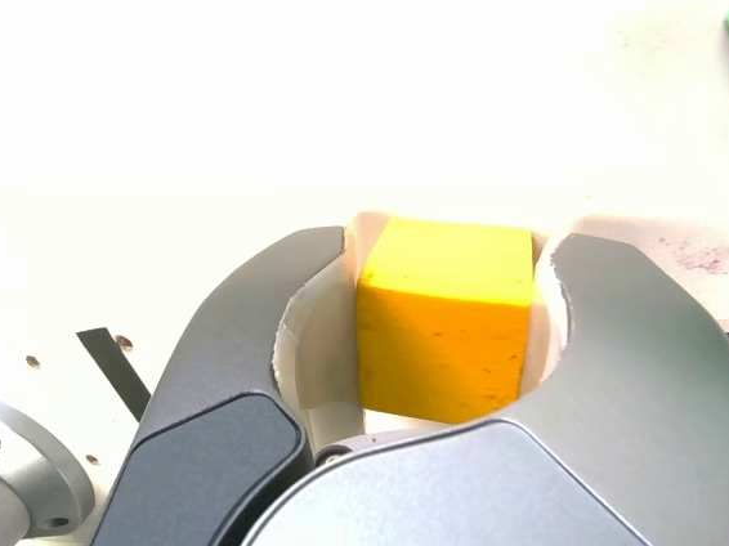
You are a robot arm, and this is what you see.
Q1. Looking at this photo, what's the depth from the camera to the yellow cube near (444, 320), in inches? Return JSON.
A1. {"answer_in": 4.5}

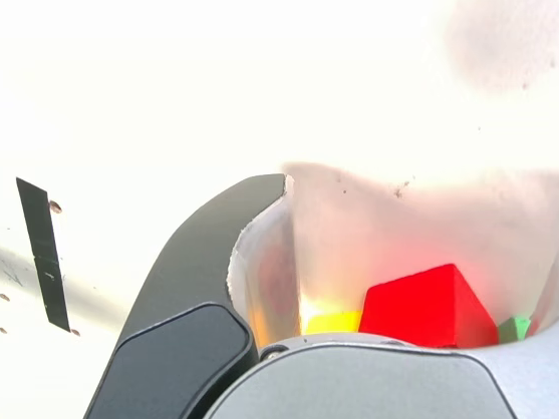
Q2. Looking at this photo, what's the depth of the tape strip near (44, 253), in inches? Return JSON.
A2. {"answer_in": 9.9}

